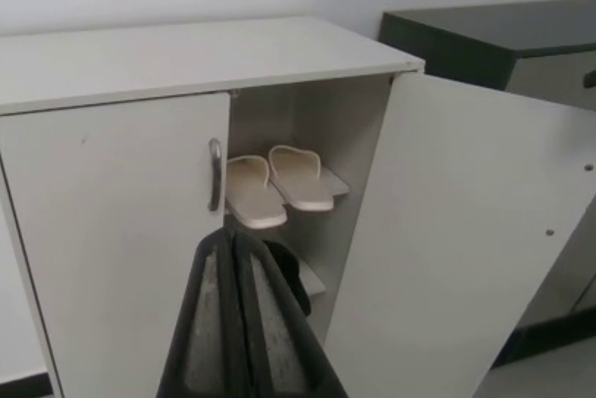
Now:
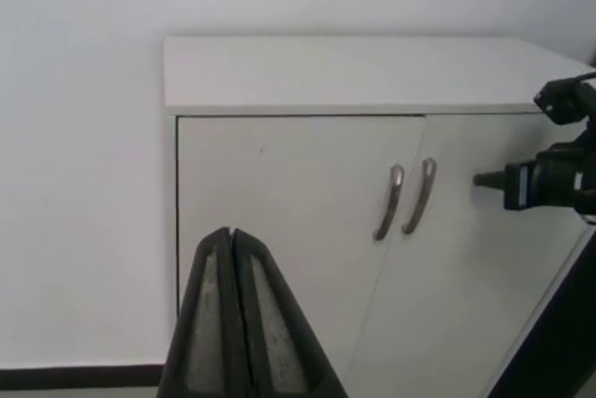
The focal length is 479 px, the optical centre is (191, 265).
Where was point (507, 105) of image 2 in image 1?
[303, 74]
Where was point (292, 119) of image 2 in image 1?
[105, 107]
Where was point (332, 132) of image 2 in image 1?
[146, 116]
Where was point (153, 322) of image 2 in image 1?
[35, 331]
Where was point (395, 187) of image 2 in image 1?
[216, 160]
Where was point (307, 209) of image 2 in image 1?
[140, 191]
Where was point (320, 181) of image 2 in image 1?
[146, 163]
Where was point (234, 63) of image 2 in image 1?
[50, 60]
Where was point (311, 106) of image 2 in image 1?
[120, 92]
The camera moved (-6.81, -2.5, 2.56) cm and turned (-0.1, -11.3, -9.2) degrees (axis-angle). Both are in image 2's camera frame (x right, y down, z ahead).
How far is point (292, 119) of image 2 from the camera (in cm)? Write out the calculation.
Match in image 1: (105, 107)
Lens distortion: small
Without the rotation = (105, 107) rotated by (0.1, 11.3, 9.2) degrees = (226, 104)
Parallax in x = 226 − 292 = -66 px
Pixels from centre = 226 − 191 = 35 px
Depth = (focal length × move right − pixels from centre × move ahead) / parallax = (479 × (-6.81) − 35 × 2.56) / (-66) = (-3261.99 − 89.6) / (-66) = -3351.59 / (-66) = 50.8 cm
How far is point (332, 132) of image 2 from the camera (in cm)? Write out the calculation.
Match in image 1: (146, 116)
Lens distortion: small
Without the rotation = (146, 116) rotated by (0.1, 11.3, 9.2) degrees = (265, 117)
Parallax in x = 265 − 332 = -67 px
Pixels from centre = 265 − 191 = 74 px
Depth = (focal length × move right − pixels from centre × move ahead) / parallax = (479 × (-6.81) − 74 × 2.56) / (-67) = (-3261.99 − 189.44) / (-67) = -3451.43 / (-67) = 51.5 cm
